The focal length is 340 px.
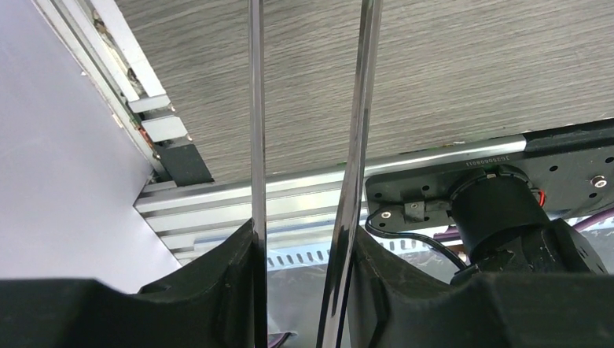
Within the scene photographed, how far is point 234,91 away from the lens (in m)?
0.243

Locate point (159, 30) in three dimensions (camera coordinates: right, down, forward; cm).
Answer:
(-9.3, -9.0, 21.5)

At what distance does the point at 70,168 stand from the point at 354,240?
24.9 centimetres

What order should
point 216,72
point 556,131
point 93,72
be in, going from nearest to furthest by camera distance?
point 216,72 < point 556,131 < point 93,72

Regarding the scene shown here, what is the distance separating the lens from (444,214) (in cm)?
31.5

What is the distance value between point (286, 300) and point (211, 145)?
9.90 inches

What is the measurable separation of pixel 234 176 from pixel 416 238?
0.586 feet

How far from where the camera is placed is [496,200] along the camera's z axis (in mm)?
249

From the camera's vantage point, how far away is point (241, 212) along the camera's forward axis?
324 mm

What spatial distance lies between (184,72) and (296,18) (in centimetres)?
8.6

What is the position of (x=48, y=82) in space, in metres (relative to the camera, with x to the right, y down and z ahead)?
(-0.191, -0.068, 0.250)

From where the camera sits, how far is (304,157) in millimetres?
282

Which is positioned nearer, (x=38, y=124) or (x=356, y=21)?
(x=356, y=21)

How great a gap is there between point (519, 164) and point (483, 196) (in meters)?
0.043

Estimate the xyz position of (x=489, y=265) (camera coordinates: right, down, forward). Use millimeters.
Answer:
(112, 56, 206)

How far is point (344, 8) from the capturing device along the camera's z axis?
20.4 centimetres

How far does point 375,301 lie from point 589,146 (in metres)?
0.284

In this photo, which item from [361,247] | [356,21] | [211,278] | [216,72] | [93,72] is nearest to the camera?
[211,278]

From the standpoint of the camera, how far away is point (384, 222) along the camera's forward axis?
0.323 meters

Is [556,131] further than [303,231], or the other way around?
[303,231]

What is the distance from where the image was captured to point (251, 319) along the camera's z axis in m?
0.109

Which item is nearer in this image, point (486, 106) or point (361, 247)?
point (361, 247)

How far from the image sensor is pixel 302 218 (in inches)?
12.88
